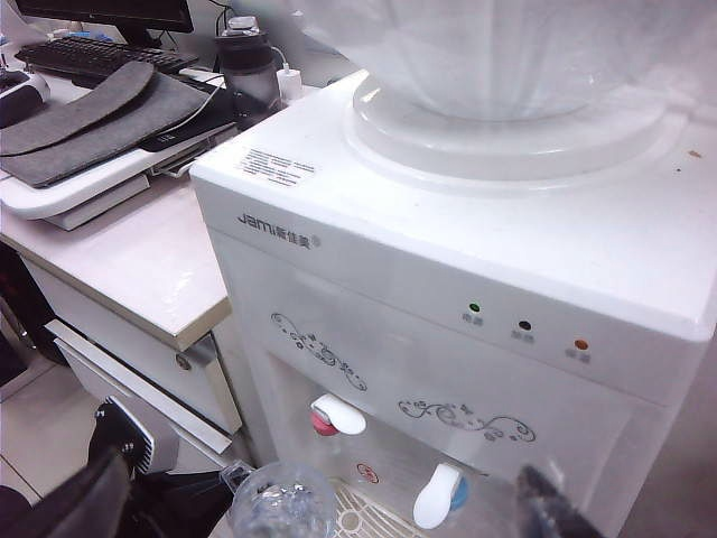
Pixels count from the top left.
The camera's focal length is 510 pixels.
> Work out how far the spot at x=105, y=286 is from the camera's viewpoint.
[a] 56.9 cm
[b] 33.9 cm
a
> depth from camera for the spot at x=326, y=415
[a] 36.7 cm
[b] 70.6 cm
a
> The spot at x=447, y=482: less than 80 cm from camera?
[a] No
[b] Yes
b
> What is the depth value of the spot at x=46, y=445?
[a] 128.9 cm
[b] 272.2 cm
a
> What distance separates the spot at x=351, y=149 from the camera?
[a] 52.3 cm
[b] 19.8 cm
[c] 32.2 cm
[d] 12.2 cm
c
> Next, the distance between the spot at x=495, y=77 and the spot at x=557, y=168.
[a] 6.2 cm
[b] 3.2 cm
a
